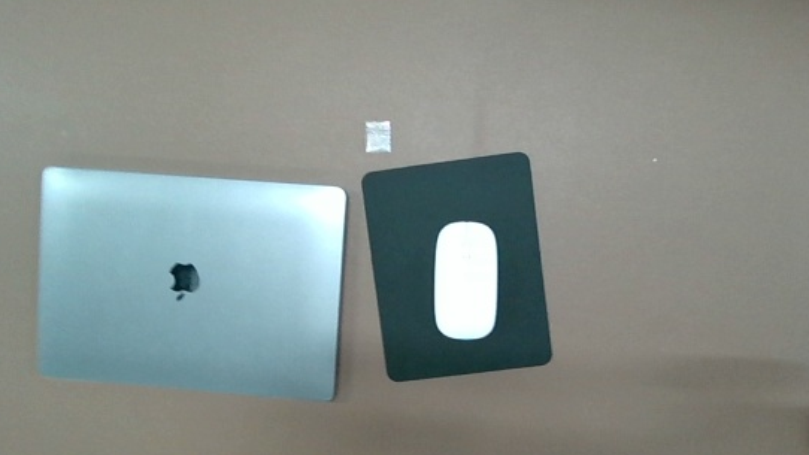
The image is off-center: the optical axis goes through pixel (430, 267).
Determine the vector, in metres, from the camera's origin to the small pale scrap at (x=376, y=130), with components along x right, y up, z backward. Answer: (-0.051, 0.132, -0.559)
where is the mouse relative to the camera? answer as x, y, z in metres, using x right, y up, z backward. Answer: (0.035, 0.020, -0.555)
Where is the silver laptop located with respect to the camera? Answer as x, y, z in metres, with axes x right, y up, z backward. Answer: (-0.241, -0.015, -0.566)
